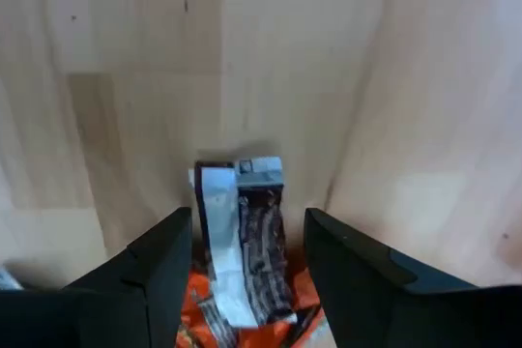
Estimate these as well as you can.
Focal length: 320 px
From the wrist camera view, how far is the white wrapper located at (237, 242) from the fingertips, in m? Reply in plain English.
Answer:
Measured from the fingertips, the white wrapper located at (237, 242) is 0.011 metres away.
